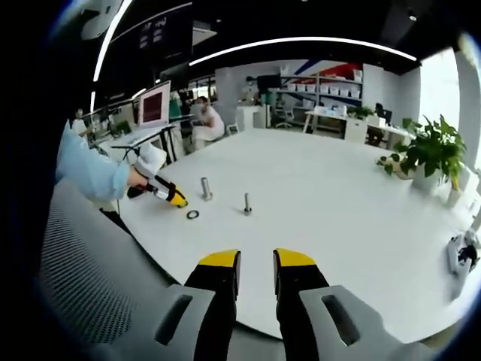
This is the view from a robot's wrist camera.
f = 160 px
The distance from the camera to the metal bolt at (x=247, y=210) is three hundred ninety-two millimetres.
